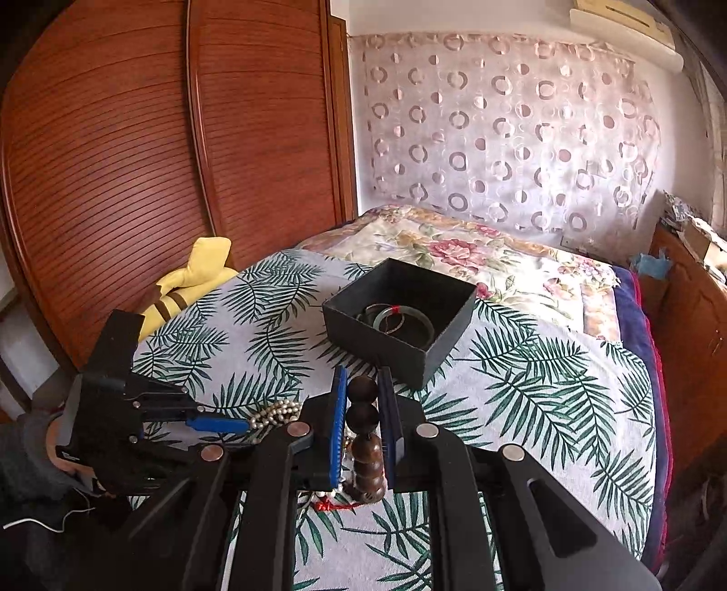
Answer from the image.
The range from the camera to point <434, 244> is 1198 millimeters.
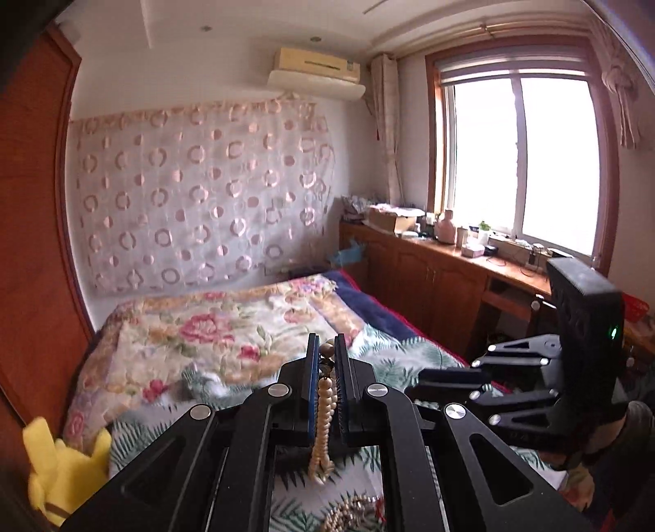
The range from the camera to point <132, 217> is 1485 millimeters.
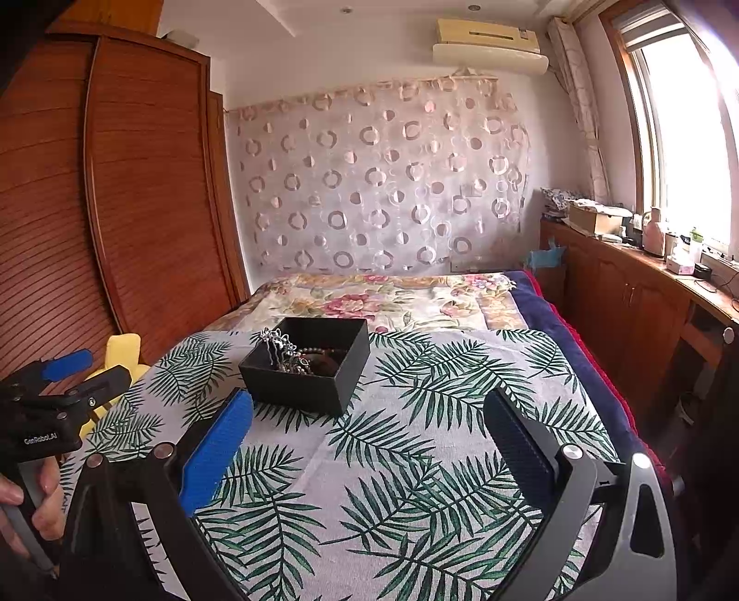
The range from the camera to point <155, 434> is 269 millimeters.
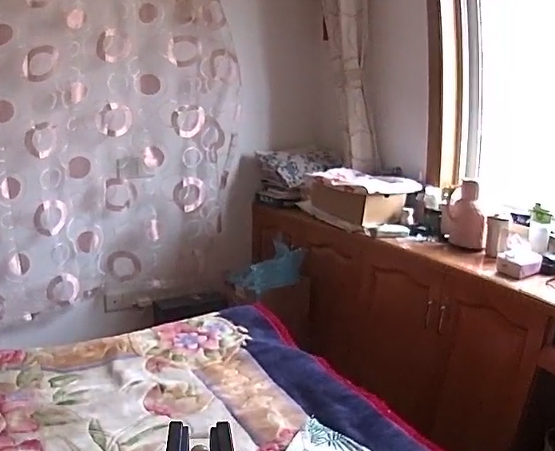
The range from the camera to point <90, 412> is 1013 millimeters.
